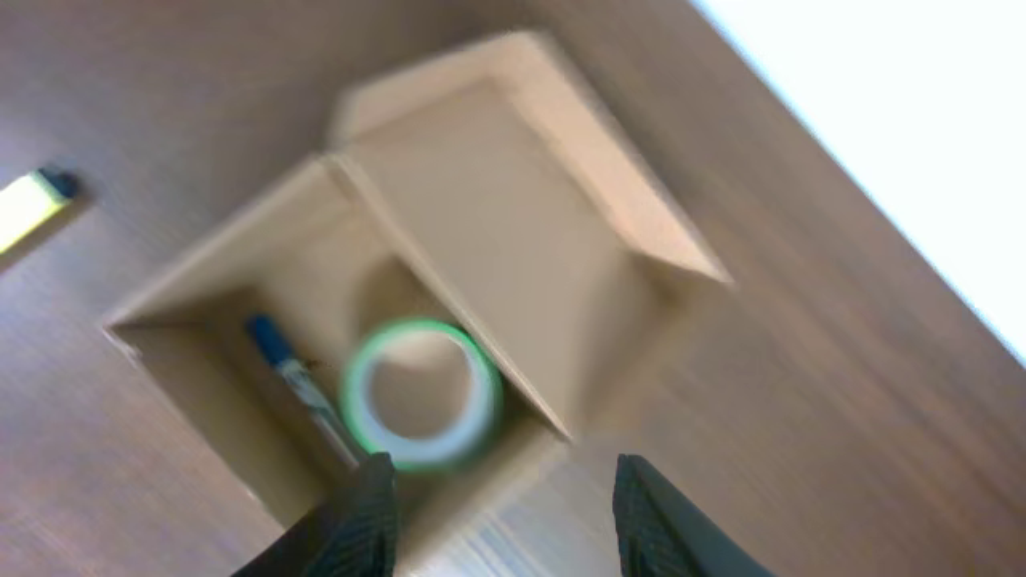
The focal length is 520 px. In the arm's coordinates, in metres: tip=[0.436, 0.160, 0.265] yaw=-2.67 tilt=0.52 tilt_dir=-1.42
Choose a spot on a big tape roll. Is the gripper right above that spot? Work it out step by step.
Big tape roll: at (422, 387)
Spot straight below the gripper: (440, 362)
Offset right in the image: about -0.012 m
Offset up in the image: about -0.016 m
Image right, in the arm's axes = (cos(yaw), sin(yaw)) = (cos(-2.67), sin(-2.67)) = (-0.891, -0.454)
Image up, in the arm's axes = (-sin(yaw), cos(yaw)) = (0.454, -0.891)
Move = offset right * image right + offset up * image up = -0.012 * (-0.891, -0.454) + (-0.016) * (0.454, -0.891) = (0.003, 0.020) m
Target = tip + move = (0.436, 0.160) + (0.003, 0.020) = (0.439, 0.180) m
Distance to move = sqrt(0.003^2 + 0.020^2) = 0.02022 m
Lined up (within 0.02 m)? 0.02022 >= 0.02, so no
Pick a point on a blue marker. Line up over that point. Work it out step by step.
Blue marker: at (262, 329)
Spot straight below the gripper: (440, 362)
Offset right in the image: about -0.117 m
Offset up in the image: about 0.024 m
Image right, in the arm's axes = (cos(yaw), sin(yaw)) = (cos(-2.67), sin(-2.67)) = (-0.891, -0.454)
Image up, in the arm's axes = (-sin(yaw), cos(yaw)) = (0.454, -0.891)
Move = offset right * image right + offset up * image up = -0.117 * (-0.891, -0.454) + 0.024 * (0.454, -0.891) = (0.115, 0.032) m
Target = tip + move = (0.436, 0.160) + (0.115, 0.032) = (0.551, 0.192) m
Distance to move = sqrt(0.115^2 + 0.032^2) = 0.119 m
Lined up already (within 0.02 m)? 0.119 >= 0.02, so no
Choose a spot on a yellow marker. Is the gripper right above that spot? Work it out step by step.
Yellow marker: at (37, 194)
Spot straight below the gripper: (440, 362)
Offset right in the image: about -0.252 m
Offset up in the image: about 0.107 m
Image right, in the arm's axes = (cos(yaw), sin(yaw)) = (cos(-2.67), sin(-2.67)) = (-0.891, -0.454)
Image up, in the arm's axes = (-sin(yaw), cos(yaw)) = (0.454, -0.891)
Move = offset right * image right + offset up * image up = -0.252 * (-0.891, -0.454) + 0.107 * (0.454, -0.891) = (0.273, 0.019) m
Target = tip + move = (0.436, 0.160) + (0.273, 0.019) = (0.709, 0.179) m
Distance to move = sqrt(0.273^2 + 0.019^2) = 0.274 m
Lined up (within 0.02 m)? 0.274 >= 0.02, so no
